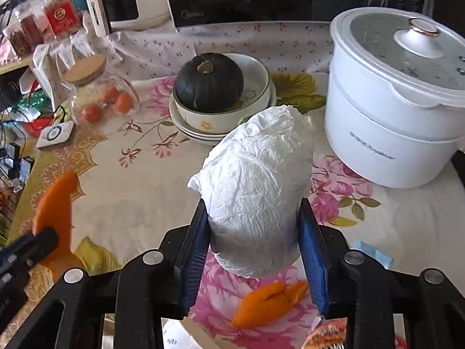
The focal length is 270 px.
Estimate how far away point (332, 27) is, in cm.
31.0
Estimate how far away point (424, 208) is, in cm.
32.5
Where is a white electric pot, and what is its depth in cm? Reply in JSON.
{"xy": [410, 88], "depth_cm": 22.5}
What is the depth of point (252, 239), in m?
0.103
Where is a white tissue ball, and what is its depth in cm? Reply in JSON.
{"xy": [254, 179], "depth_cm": 10.4}
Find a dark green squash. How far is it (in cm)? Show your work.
Position in the image: (210, 82)
Opposite edges: (174, 83), (243, 83)
Apparent span = 243 - 174 = 69 px
True span ≈ 10.4 cm
Depth = focal length * true span / apparent span = 270 * 10.4 / 69 = 40.7 cm
